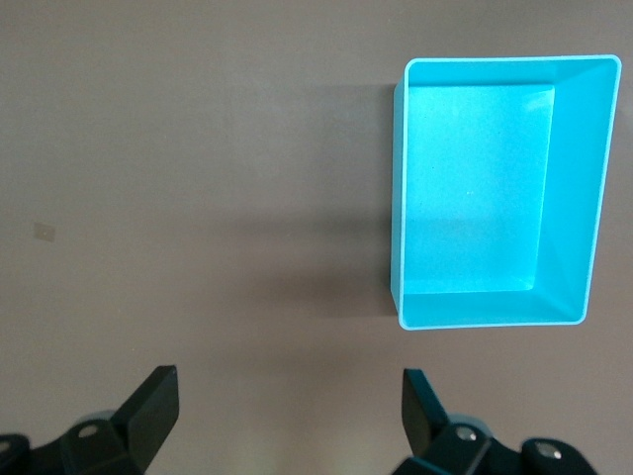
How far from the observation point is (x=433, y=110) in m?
0.520

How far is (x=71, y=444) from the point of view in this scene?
0.334 feet

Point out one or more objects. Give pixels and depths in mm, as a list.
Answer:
- box (569, 199): 496 mm

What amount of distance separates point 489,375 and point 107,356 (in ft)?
1.976

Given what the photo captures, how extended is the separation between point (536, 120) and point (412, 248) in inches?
9.63

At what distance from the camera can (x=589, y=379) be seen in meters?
0.612

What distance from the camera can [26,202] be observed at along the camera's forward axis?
1.762 ft

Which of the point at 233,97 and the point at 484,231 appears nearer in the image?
the point at 233,97

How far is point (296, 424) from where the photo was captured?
62.1 cm

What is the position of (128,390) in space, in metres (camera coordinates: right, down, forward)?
(-0.303, 0.240, 0.603)

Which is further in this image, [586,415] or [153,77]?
[586,415]

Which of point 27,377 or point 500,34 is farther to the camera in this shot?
point 27,377

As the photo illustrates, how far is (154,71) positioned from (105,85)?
70mm

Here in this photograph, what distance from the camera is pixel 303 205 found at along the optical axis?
1.790ft

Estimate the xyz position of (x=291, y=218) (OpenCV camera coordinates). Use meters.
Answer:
(-0.040, -0.030, 0.549)

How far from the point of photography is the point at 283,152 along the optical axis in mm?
530

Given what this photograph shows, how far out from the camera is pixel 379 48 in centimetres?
50.3

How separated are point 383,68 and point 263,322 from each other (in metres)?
0.399
